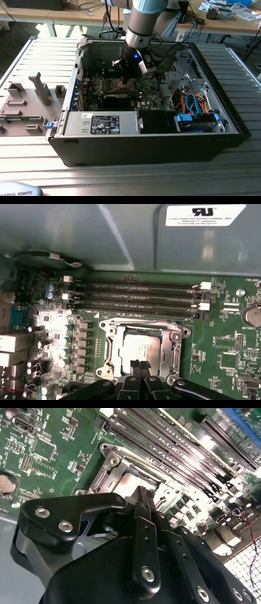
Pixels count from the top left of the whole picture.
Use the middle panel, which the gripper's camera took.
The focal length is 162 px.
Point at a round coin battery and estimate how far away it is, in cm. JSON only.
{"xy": [251, 315], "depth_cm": 16.1}
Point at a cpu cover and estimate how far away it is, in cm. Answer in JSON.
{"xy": [176, 345], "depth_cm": 17.2}
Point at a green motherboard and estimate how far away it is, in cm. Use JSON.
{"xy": [220, 343], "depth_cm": 17.0}
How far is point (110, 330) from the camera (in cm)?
18.3
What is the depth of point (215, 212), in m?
0.067
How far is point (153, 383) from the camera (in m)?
0.107
